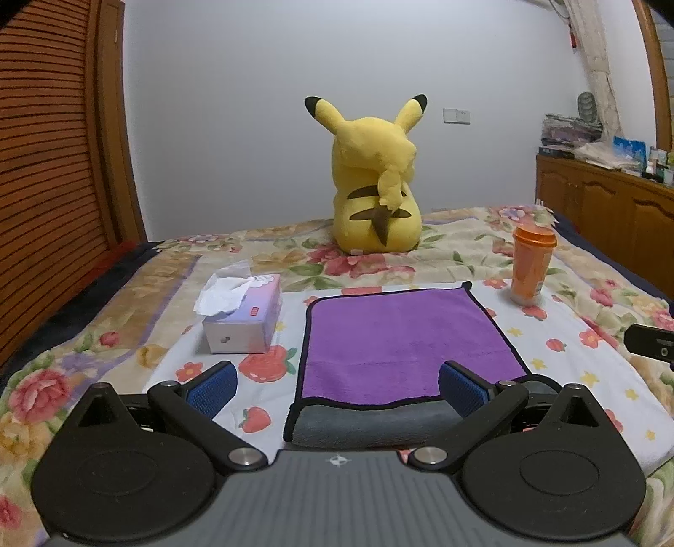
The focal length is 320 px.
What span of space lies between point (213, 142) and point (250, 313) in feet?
5.060

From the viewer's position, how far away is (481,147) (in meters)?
1.619

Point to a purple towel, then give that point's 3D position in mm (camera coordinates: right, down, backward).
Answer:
(405,337), at (91, 65, -440)

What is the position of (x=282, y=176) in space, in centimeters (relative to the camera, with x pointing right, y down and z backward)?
(-32.7, -65.0, -166.0)

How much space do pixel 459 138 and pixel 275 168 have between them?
108.9cm

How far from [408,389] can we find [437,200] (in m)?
1.653

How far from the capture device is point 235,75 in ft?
4.488

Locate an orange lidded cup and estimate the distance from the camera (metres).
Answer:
(532, 265), 0.460 metres

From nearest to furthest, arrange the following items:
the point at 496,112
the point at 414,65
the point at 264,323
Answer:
the point at 264,323 → the point at 414,65 → the point at 496,112

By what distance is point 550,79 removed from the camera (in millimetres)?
1356

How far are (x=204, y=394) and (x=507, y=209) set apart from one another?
1217 millimetres

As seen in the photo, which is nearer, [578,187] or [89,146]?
[89,146]

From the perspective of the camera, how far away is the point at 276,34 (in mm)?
1273

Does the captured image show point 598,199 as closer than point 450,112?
Yes

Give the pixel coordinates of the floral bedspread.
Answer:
[127,295]

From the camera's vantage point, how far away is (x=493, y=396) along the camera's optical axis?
0.303ft

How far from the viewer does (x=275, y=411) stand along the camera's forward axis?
330 mm

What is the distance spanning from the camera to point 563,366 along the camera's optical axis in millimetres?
344

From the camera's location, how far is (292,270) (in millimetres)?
745

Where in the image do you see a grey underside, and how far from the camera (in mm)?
(371, 425), 283 mm

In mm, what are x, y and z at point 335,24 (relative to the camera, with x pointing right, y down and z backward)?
(-31, -1485, -1268)

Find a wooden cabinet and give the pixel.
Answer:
(611, 202)

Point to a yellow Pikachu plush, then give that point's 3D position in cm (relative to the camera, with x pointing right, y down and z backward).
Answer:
[375,181], at (8.4, -27.0, -73.4)
